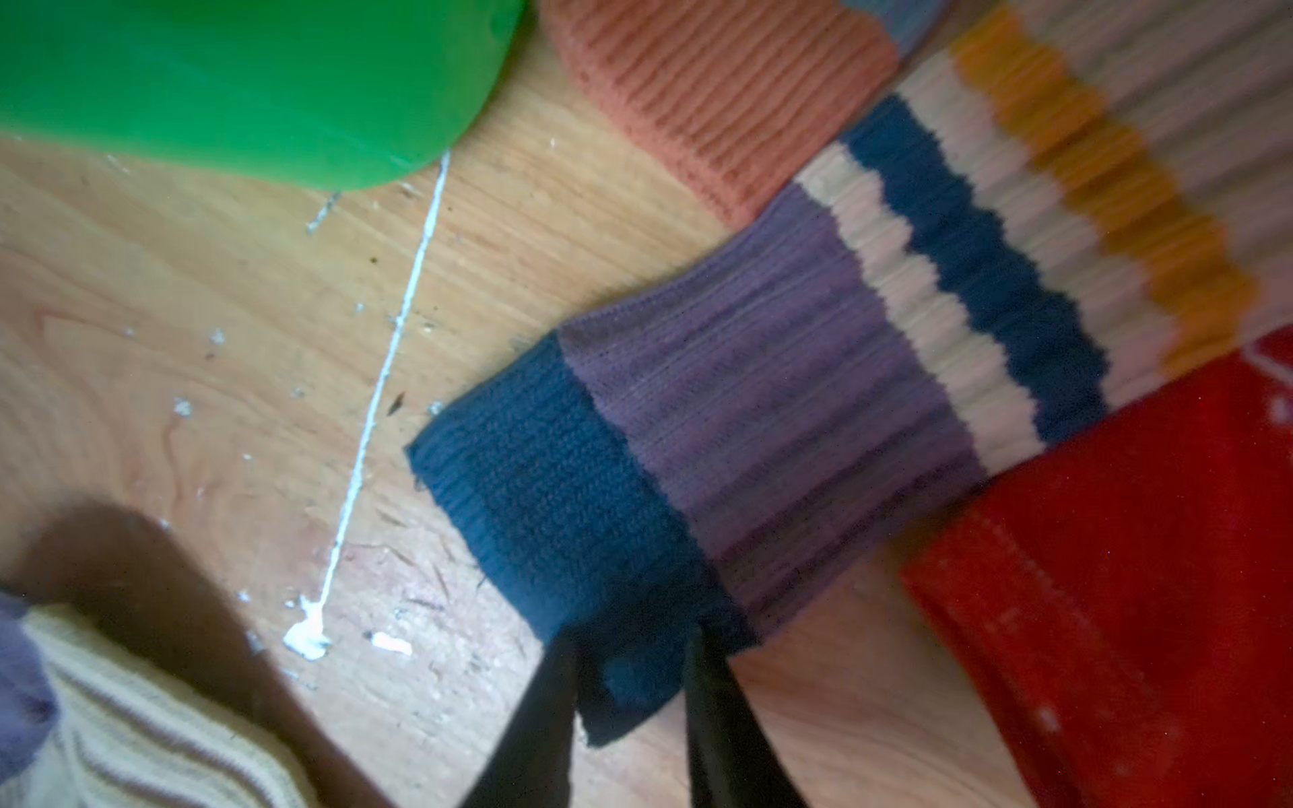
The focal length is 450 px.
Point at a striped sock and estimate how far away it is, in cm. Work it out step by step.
Pixel: (1030, 242)
Edge pixels: (806, 166), (995, 473)
Apparent span = √((995 - 806)² + (473 - 166)²) = 361 px
Actual span ≈ 6.4 cm
Distance = focal length × actual span / apparent span = 450 × 6.4 / 361 = 8.0 cm
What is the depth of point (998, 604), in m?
0.075
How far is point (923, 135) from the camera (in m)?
0.083
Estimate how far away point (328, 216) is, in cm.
10.4
